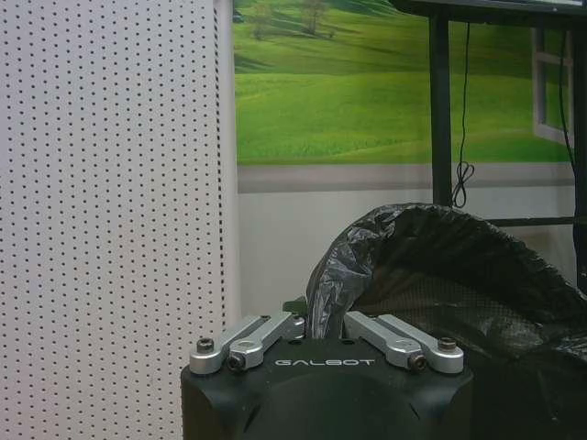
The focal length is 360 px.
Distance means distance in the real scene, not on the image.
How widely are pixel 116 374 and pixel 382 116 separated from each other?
1024 millimetres

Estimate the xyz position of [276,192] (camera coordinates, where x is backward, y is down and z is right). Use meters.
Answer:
(-1.132, -0.101, -0.060)

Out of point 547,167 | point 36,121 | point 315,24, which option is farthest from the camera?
point 547,167

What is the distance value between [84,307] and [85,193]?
17.7cm

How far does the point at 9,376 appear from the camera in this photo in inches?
21.38

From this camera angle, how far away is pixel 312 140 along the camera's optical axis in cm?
114.6

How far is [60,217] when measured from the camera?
551 mm

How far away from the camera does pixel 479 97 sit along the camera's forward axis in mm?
1228

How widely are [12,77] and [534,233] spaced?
148.3 cm

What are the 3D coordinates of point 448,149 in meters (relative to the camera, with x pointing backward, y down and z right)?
(-1.063, -0.223, 0.453)

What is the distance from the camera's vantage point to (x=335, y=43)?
115.2cm

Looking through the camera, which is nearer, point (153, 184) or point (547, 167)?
point (153, 184)

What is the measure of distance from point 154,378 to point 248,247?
1.902 feet

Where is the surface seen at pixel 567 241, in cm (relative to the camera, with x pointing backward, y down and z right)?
(-128.4, 5.8, 97.4)

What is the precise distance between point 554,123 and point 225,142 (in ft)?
4.121

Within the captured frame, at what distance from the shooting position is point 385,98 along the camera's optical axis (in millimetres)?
1179

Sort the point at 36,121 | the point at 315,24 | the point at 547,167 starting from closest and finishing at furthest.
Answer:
the point at 36,121
the point at 315,24
the point at 547,167

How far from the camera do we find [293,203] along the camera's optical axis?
1.141 metres

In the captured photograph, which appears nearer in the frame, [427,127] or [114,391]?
[114,391]

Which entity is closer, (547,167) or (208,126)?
(208,126)

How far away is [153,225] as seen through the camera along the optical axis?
573mm

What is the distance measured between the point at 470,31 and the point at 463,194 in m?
0.554

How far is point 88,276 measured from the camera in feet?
1.832
